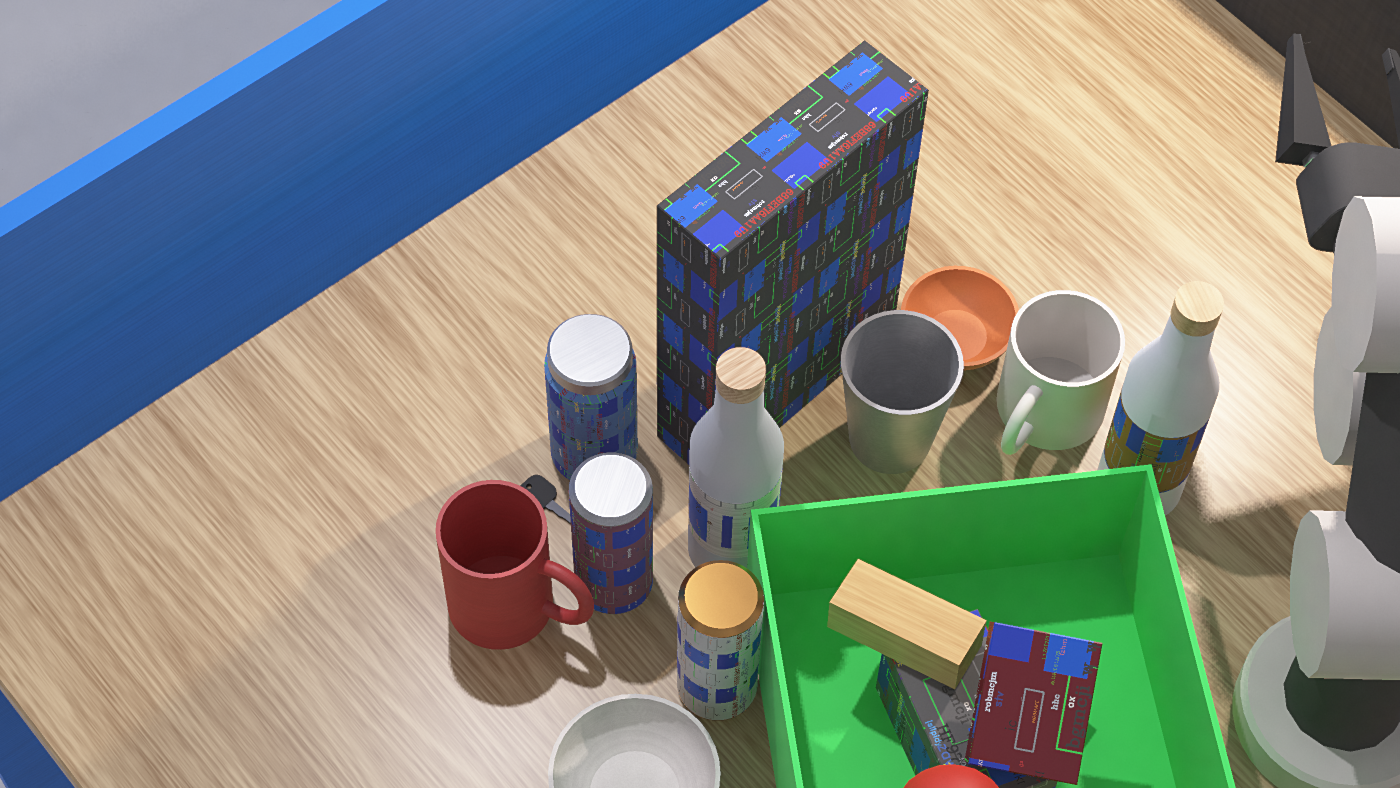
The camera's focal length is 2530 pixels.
Say which is more distant from the camera: the box seen at column 788, row 241 or the bowl seen at column 967, row 310.
The bowl
From where this photo was taken, how far away is the surface at column 755, row 469? Answer in cm.
About 159 cm
how far between the box seen at column 788, row 241 and the bowl seen at column 967, row 310
Answer in cm.
About 29 cm
Length of the straight line joining the can seen at column 719, row 639 and the mug seen at column 500, row 544? Answer in cm.
About 22 cm
Camera-to-surface at column 1308, row 410 range? Answer in cm.
About 179 cm
Distance from the surface at column 54, row 273 to the surface at column 1059, row 435? Answer in cm.
About 69 cm
How far away from the viewer does the mug seen at column 500, row 544 sit? Answer in cm.
About 170 cm
